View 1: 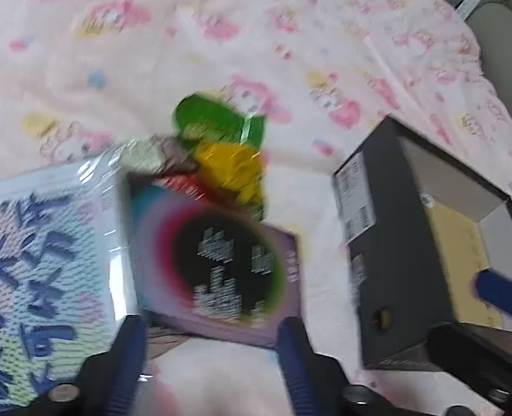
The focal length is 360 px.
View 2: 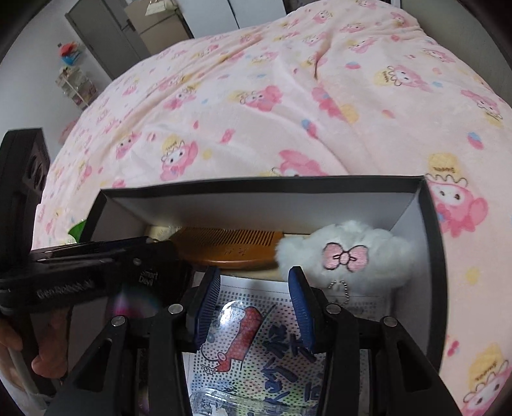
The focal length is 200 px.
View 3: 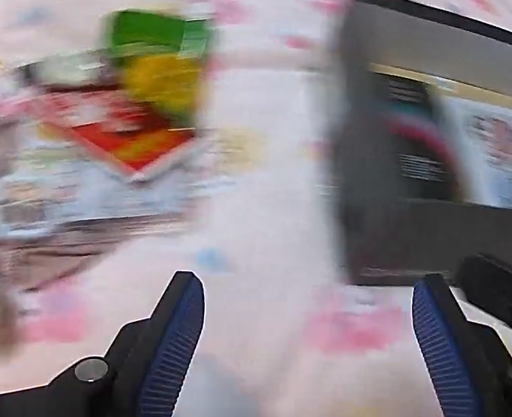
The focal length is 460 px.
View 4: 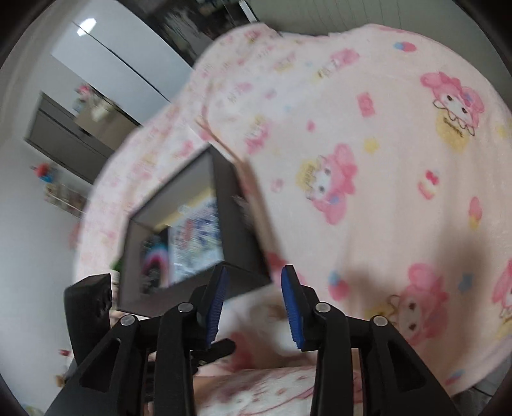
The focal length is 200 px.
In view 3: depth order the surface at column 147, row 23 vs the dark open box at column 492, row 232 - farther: surface at column 147, row 23
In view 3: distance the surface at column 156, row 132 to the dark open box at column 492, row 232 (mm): 259
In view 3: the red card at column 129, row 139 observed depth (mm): 342
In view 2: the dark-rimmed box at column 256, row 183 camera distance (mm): 127
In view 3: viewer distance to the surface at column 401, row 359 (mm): 301
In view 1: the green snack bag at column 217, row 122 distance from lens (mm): 340
